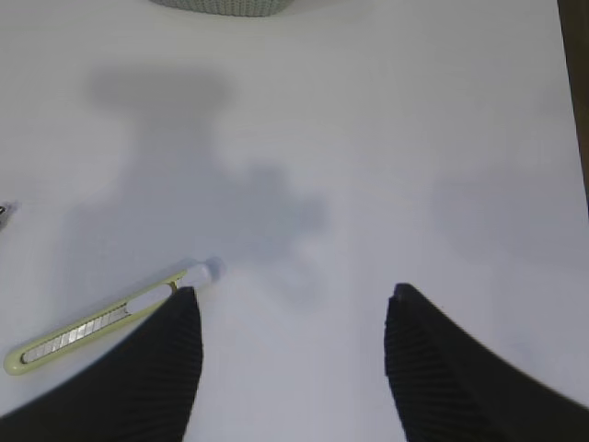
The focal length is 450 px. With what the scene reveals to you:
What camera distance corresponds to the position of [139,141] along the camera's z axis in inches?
12.05

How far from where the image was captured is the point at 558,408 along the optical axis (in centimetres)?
6.6

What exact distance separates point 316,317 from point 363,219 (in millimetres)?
73

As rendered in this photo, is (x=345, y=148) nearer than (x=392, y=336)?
No

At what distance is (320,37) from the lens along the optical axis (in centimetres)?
33.7

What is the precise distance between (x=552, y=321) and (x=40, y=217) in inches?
13.64

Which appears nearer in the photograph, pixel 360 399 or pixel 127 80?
pixel 360 399

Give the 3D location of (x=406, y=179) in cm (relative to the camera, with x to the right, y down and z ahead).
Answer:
(7.8, -1.7, 32.1)

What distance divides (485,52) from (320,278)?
215 millimetres

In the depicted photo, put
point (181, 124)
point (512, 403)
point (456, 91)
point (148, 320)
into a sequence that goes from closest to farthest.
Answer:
point (512, 403)
point (148, 320)
point (181, 124)
point (456, 91)

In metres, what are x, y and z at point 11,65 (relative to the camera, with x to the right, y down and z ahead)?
(-0.192, -0.092, 0.307)

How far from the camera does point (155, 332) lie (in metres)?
0.092

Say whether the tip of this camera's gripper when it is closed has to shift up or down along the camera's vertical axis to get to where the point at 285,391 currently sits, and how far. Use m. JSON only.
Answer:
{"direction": "down", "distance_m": 0.093}

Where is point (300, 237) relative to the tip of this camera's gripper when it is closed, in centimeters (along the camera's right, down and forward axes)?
(0.4, -0.2, 18.3)

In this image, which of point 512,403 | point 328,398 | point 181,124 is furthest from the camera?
point 181,124

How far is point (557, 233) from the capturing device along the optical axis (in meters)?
0.325

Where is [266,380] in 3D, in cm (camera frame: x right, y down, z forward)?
(-1.8, 11.1, 28.4)

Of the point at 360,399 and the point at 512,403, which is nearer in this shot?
the point at 512,403

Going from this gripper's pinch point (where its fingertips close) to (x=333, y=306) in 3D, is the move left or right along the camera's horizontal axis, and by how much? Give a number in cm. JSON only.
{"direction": "right", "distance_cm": 2.6}

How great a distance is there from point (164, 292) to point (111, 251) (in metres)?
0.046

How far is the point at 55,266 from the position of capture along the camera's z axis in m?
0.284

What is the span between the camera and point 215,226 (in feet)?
0.984

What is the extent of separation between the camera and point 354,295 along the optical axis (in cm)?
30.1

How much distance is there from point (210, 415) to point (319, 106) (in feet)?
0.709

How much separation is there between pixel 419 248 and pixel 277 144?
122 mm

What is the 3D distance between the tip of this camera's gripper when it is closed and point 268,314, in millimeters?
178

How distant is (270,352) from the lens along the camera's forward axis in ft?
0.944
